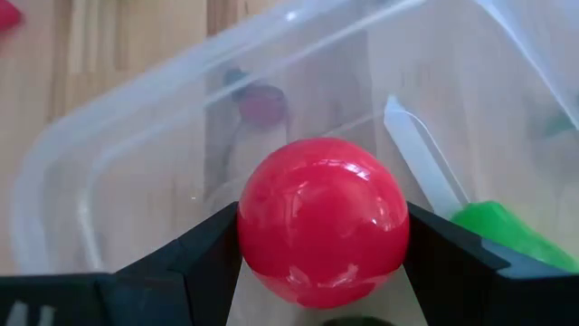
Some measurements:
Q1. Grasp planning: width of the red ball located at [322, 221]? Measure in centimetres.
A1. approximately 4.8 cm

